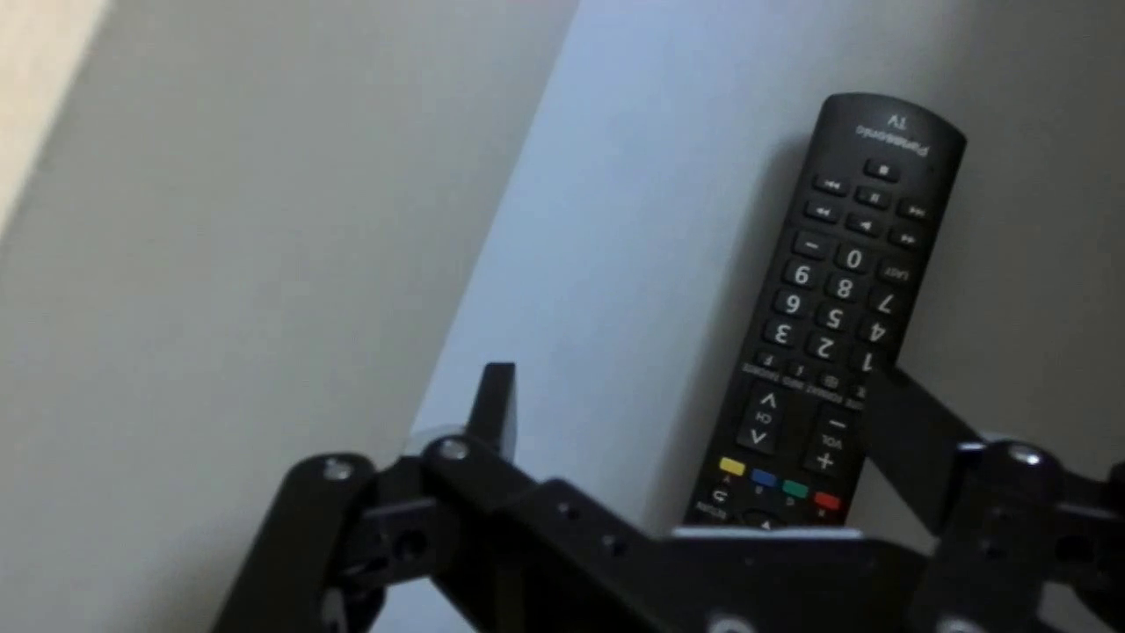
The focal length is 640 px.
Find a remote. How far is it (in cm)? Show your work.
Location: (783, 462)
Endpoints: (759, 299), (898, 346)
Size in pixels = sqrt((898 - 759)**2 + (346 - 299)**2) = 147 px
Real size ~ 4.7 cm
Distance = focal length * real size / size in pixels = 640 * 4.7 / 147 = 20.5 cm
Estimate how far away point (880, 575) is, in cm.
8.8
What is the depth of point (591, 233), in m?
0.251
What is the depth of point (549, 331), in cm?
24.9
